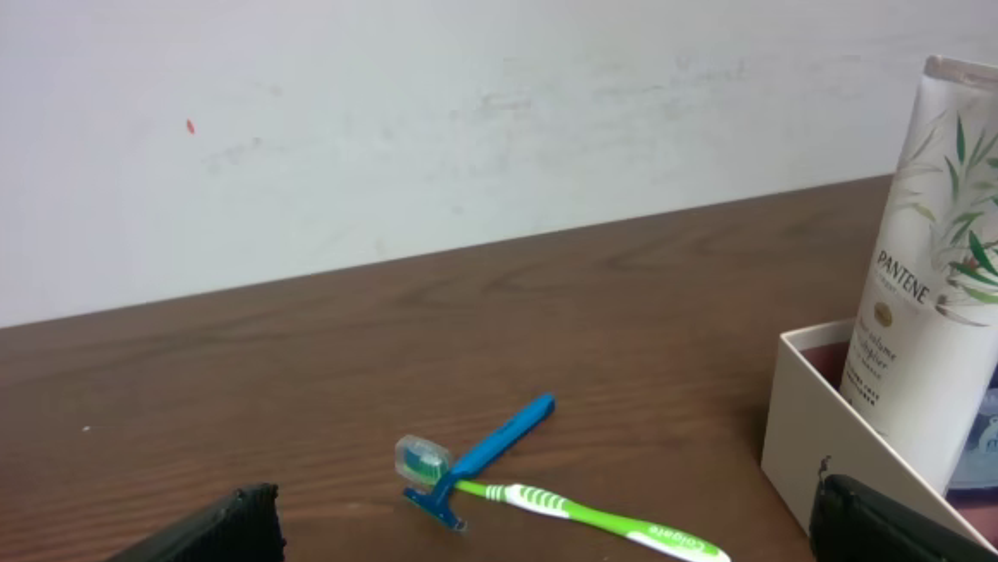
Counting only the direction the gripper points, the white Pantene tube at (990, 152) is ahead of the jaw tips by 10.7 centimetres.
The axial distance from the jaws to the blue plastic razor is 21.5 centimetres.
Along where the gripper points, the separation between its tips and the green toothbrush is 17.9 centimetres.
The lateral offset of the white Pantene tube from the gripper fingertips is 14.3 centimetres to the right.
